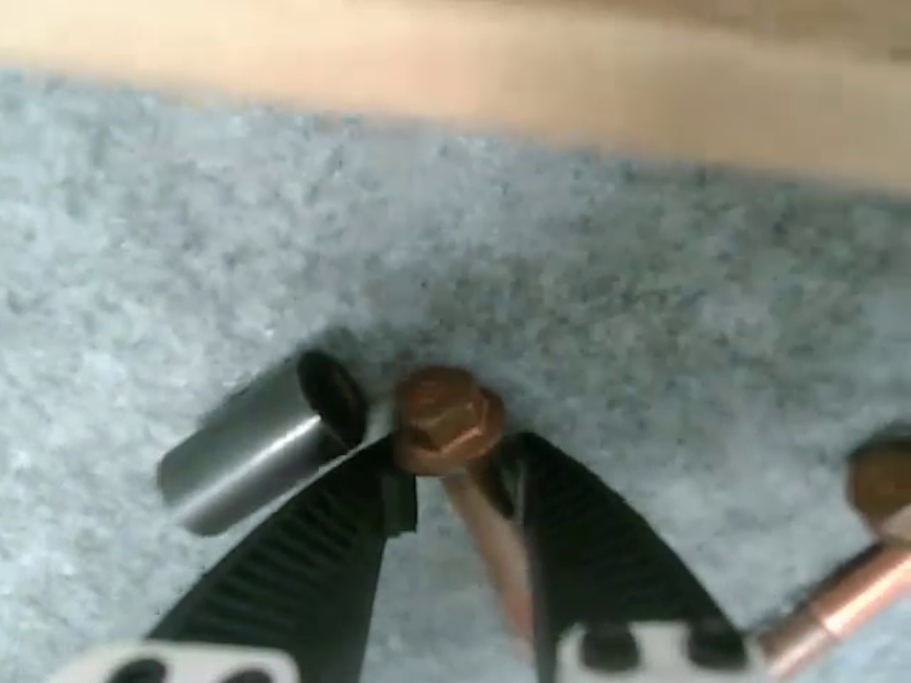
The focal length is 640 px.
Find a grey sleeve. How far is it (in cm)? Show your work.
Pixel: (264, 443)
Opposite edges: (167, 504), (355, 381)
Span in the image = sqrt((355 - 167)**2 + (504 - 381)**2) = 225 px
True span ~ 3.6 cm
Depth = focal length * true span / span in the image = 640 * 3.6 / 225 = 10.2 cm
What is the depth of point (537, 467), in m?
0.108
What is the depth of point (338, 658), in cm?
8.3
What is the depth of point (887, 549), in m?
0.129
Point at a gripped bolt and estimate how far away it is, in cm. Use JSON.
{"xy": [449, 419], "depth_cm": 10.2}
